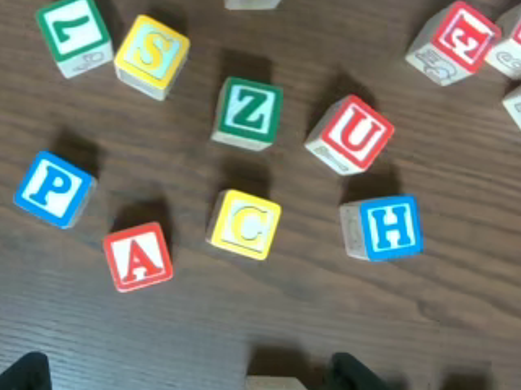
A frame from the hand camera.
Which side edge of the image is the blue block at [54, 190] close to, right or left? Left
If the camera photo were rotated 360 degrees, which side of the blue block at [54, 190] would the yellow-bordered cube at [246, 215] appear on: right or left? Right
